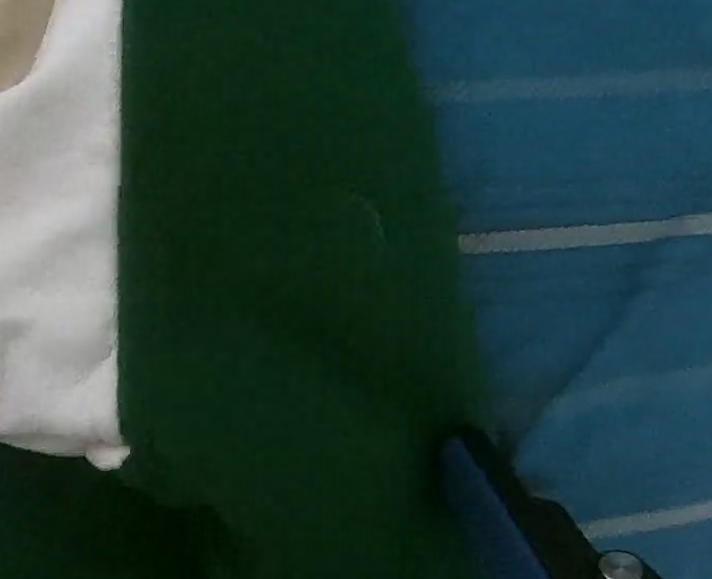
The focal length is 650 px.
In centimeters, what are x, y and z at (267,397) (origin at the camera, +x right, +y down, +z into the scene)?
(-1.4, 1.7, 10.3)

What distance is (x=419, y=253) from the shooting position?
4.39 inches

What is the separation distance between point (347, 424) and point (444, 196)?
4.3 cm

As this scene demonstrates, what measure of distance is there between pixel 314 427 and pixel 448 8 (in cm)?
8.4

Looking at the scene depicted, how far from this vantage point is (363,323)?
0.108m

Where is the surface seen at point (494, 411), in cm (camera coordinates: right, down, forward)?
(2.7, 2.3, 12.2)

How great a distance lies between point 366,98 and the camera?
10.8 centimetres

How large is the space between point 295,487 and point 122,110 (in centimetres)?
6.9

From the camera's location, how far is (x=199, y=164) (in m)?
0.100

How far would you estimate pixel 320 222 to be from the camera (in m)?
0.105

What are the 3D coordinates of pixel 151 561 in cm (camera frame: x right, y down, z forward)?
(-3.8, 5.4, 11.4)

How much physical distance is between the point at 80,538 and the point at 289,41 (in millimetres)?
102

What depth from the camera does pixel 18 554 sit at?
110 millimetres

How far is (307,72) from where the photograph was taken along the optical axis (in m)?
0.104

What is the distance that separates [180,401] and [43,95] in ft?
0.183

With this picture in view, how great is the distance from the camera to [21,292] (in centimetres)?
9.6

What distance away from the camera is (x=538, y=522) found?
0.089 m

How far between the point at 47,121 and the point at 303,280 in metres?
0.050
